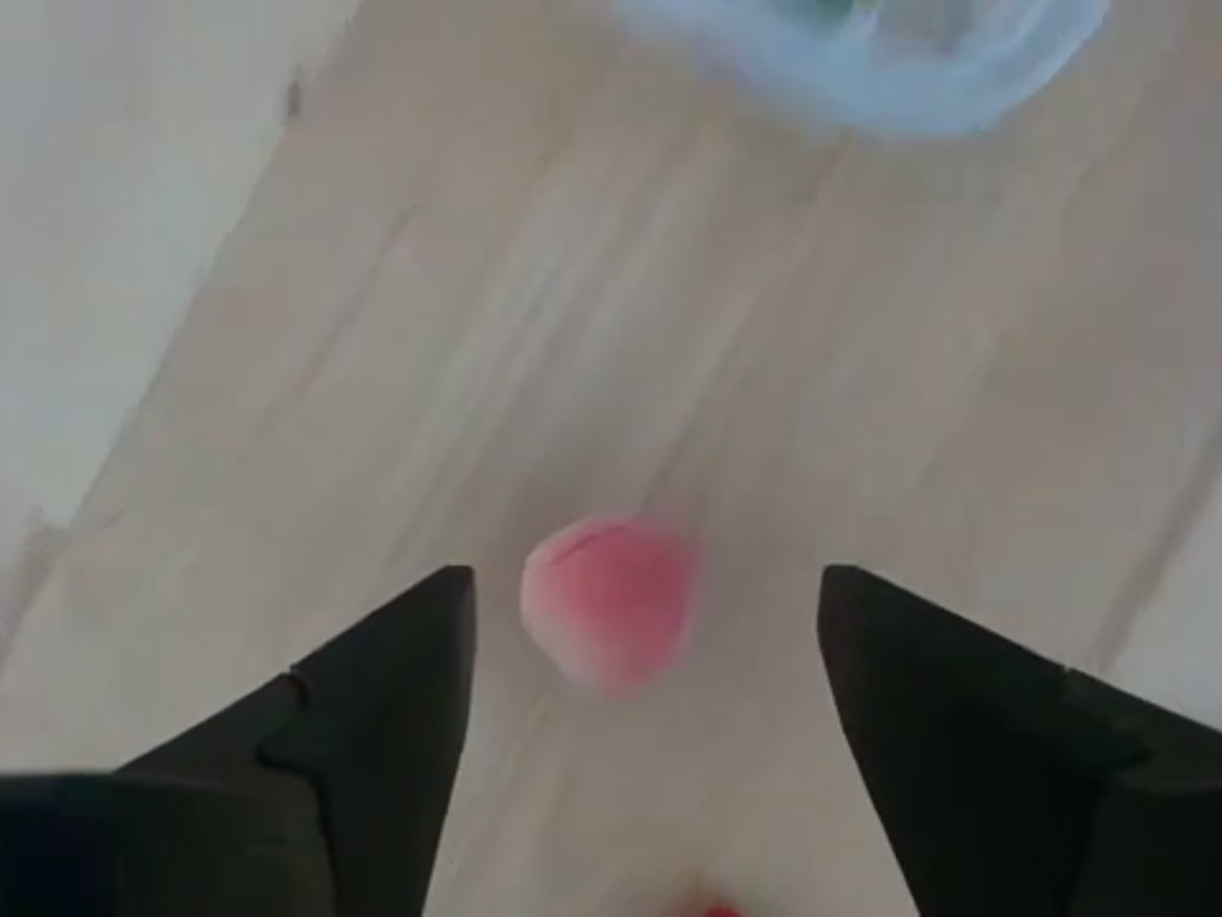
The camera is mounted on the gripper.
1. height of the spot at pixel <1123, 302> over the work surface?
Approx. 0 mm.
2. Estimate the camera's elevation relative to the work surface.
Approx. 158 mm.
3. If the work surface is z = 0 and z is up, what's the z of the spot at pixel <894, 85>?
Approx. 52 mm.
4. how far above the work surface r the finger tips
Approx. 50 mm.
